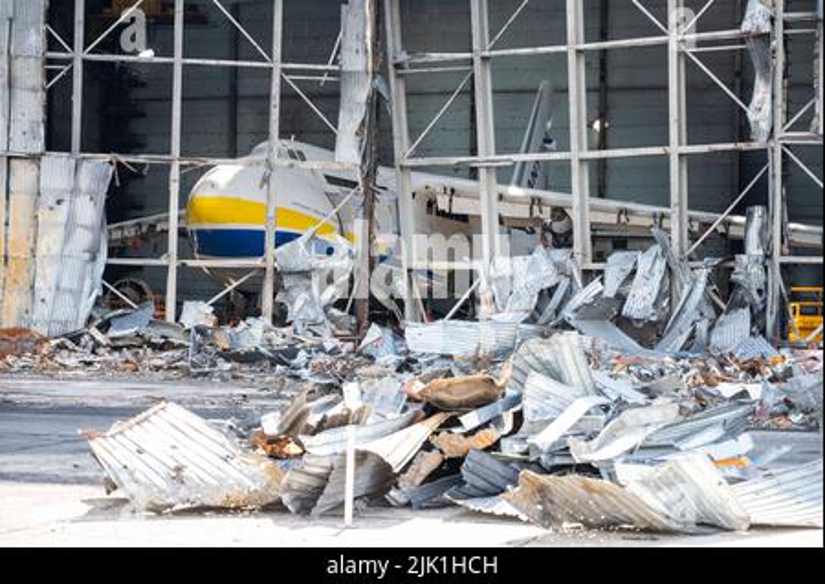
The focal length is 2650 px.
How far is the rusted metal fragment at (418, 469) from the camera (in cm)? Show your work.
Endpoints: (400, 488), (438, 450)
True size ≈ 35.5 cm
Apparent size = √((438 − 400)² + (488 − 450)²) = 54 px
Depth = focal length × true size ÷ apparent size = 2650 × 35.5 ÷ 54 = 1742.1 cm
